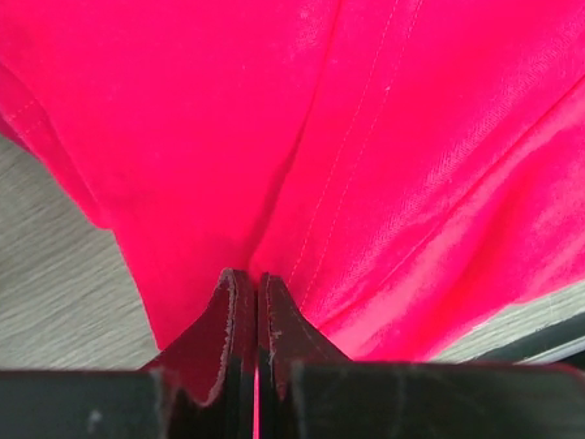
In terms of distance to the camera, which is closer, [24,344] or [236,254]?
[236,254]

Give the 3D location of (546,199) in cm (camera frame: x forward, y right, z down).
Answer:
(19.9, 9.6, -0.7)

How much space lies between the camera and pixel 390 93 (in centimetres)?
17.1

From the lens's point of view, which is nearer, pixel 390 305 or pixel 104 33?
pixel 104 33

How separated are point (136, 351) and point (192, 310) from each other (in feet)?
0.290

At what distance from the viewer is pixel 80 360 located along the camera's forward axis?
0.806 feet

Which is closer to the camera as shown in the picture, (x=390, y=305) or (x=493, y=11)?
(x=493, y=11)

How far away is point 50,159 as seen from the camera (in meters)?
0.169

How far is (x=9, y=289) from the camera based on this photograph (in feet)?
0.728

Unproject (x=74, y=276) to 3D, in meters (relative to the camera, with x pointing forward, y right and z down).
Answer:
(0.221, -0.096, 0.025)

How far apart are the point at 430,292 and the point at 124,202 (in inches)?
4.93

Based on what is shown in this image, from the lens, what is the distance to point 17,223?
205 mm

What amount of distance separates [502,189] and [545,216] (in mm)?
20

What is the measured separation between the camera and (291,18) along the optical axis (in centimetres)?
16.3

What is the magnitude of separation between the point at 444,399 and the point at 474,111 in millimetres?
154

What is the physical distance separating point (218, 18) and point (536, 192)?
0.436ft

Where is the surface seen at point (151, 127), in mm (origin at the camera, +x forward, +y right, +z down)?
(168, -47, -31)

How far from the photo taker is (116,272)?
0.221 meters

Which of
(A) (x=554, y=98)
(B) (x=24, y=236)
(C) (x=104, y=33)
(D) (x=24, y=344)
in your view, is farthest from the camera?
(D) (x=24, y=344)

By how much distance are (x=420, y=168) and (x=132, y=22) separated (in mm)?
104

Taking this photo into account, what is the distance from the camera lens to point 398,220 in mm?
178

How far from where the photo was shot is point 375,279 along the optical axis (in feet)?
0.642

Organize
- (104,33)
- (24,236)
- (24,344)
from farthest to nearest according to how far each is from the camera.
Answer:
(24,344) → (24,236) → (104,33)
